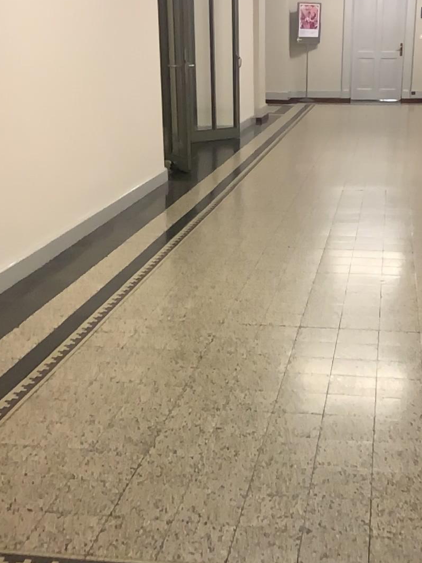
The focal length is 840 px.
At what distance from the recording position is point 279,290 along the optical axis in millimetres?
4713

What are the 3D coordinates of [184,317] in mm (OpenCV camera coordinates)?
(-137, 188, 4330)

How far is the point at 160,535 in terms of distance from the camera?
249 cm

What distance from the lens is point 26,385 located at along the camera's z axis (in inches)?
141

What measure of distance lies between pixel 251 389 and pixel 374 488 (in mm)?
888

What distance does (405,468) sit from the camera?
2815mm

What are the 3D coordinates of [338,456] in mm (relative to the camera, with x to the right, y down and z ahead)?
(447, 615, 2912)

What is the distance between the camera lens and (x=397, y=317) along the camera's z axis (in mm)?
4238

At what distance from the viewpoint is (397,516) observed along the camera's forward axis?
2544mm

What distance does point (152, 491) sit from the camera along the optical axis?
273cm

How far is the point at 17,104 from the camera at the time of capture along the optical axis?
4.92 meters

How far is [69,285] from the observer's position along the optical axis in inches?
193

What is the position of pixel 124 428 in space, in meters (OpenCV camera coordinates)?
(-0.32, 0.55, 3.17)
